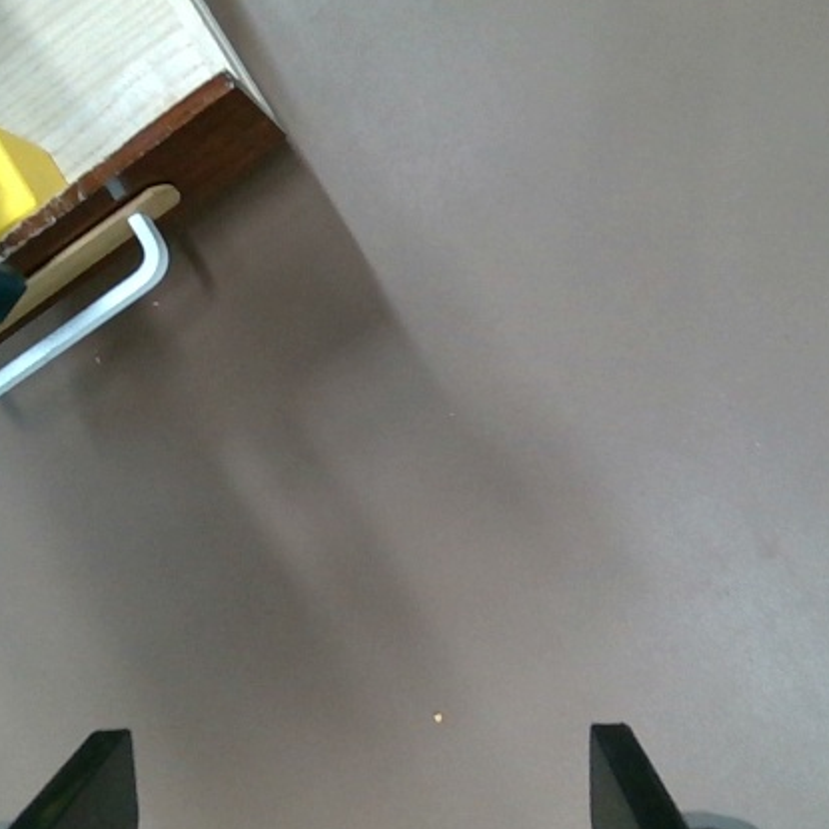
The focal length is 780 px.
To look directly at the small bright-yellow cube at (16, 170), should a person sharing the camera's viewpoint turn left or right?
A: left B: right
A: left

If a tool sweeps the white handle leftward in the camera image, does the white handle get closer to the small bright-yellow cube at (16, 170)?
A: yes B: no
A: yes

Which side of the white handle do I put my fingers on to slide it closer to the gripper, left or right, in the camera view?
A: left B: right
A: left

